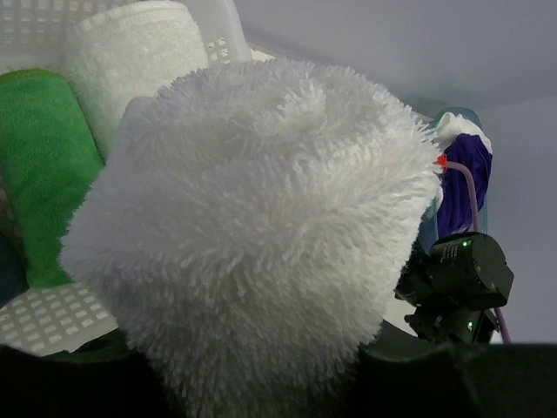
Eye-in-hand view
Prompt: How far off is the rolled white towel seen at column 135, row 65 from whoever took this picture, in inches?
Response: Around 10.3 inches

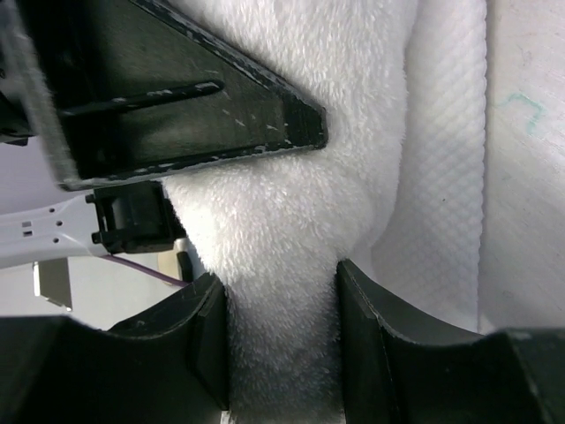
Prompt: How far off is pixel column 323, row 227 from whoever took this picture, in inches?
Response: Around 4.7 inches

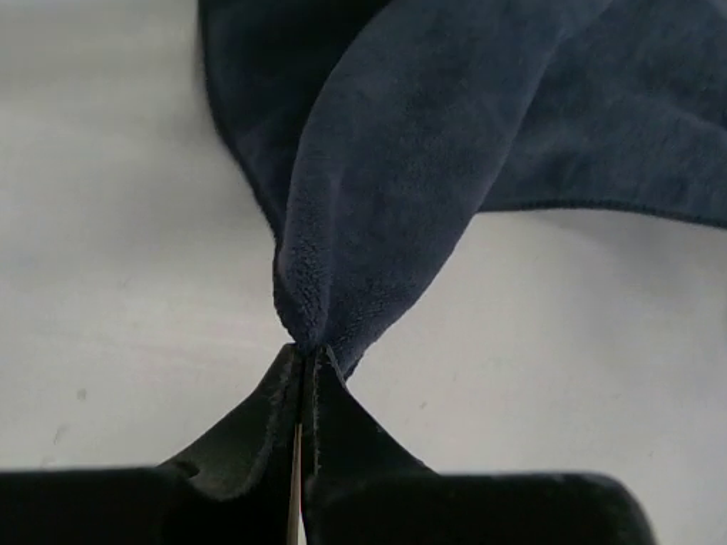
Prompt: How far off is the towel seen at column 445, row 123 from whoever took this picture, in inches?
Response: Around 9.3 inches

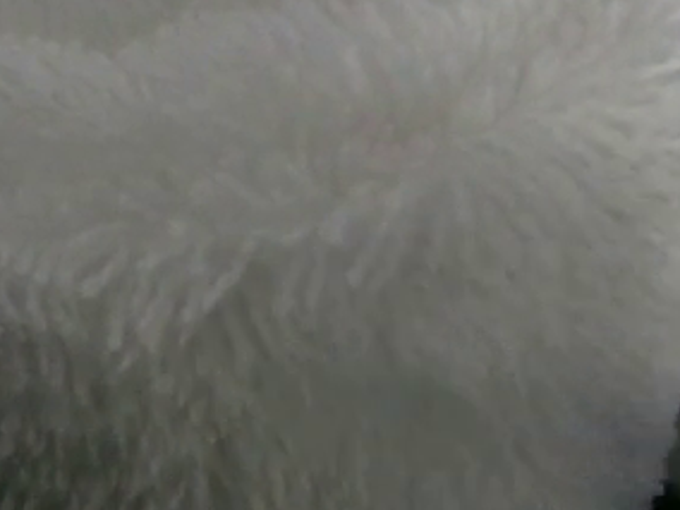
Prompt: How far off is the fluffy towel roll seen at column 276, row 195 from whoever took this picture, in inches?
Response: Around 2.6 inches

